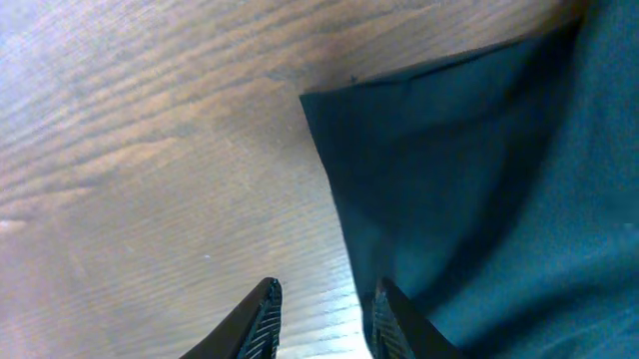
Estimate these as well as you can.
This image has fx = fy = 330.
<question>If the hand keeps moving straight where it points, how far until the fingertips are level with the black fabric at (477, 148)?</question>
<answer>97 millimetres</answer>
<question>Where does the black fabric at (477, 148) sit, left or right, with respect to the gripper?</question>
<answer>right</answer>
